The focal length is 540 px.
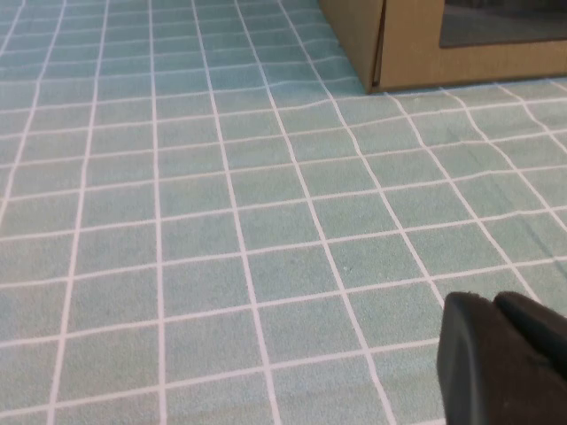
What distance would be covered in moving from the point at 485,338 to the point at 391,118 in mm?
333

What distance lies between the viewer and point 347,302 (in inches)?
10.79

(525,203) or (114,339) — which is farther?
(525,203)

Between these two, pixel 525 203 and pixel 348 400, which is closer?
pixel 348 400

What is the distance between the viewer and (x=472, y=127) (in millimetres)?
396

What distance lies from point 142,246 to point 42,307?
2.37 inches

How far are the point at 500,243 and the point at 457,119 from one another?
0.440ft

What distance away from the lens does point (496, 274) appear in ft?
0.945

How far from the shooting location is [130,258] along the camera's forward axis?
0.300 metres

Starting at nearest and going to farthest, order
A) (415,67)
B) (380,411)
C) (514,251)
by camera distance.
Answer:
(380,411) → (514,251) → (415,67)

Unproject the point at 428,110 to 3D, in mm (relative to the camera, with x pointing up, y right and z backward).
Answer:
(84, 116, -414)

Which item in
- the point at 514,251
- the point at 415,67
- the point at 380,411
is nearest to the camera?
the point at 380,411

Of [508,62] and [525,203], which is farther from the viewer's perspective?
[508,62]

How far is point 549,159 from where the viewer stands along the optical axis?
0.365m

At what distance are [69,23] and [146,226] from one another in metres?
0.334

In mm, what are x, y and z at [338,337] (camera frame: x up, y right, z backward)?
(-57, 29, -258)

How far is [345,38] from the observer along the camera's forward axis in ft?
1.577

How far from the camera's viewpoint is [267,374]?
0.243 m

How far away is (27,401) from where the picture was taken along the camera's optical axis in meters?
0.235

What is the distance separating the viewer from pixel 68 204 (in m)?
0.335

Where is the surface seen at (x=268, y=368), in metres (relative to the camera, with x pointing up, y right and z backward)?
(-0.068, -0.004, -0.246)

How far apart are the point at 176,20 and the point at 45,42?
128mm

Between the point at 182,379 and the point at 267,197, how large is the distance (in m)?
0.134
